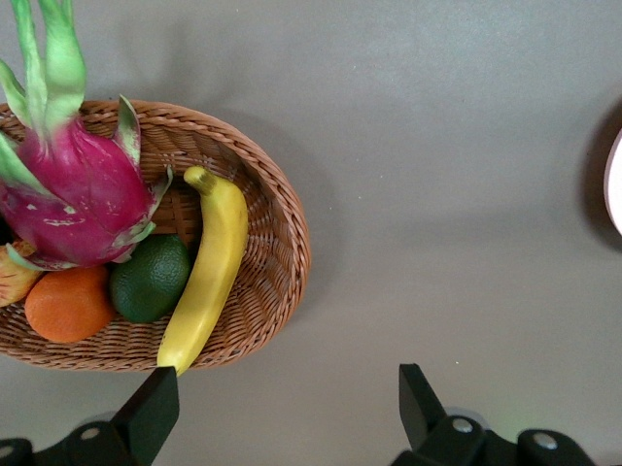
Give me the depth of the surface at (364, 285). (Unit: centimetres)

41 cm.

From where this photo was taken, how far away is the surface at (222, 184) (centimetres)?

30 cm.

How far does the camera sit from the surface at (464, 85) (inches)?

14 in.

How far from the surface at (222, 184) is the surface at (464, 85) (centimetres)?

24 cm.

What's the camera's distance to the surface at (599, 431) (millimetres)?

486 mm.

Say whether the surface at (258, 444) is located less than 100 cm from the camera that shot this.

Yes.

